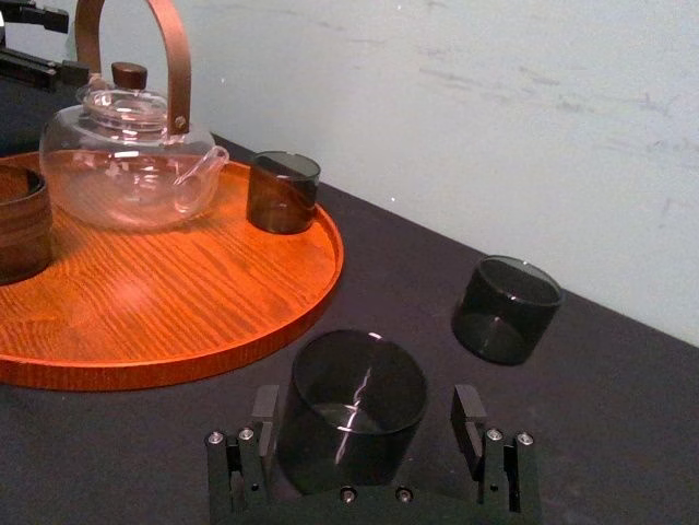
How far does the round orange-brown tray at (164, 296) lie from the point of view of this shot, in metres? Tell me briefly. From the viewpoint of this photo, the round orange-brown tray at (164, 296) is 0.303m away.
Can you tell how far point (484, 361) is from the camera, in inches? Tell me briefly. Point (484, 361) appears at a camera distance of 12.8in.
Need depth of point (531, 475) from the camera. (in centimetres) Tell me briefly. The distance from the camera to point (531, 475) is 14.2cm.
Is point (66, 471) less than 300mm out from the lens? yep
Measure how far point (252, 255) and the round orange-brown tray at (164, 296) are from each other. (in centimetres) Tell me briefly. A straight line from point (252, 255) to the round orange-brown tray at (164, 296) would be 8.9cm long.
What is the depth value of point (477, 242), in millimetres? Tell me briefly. In this image, the depth of point (477, 242) is roughly 500mm.
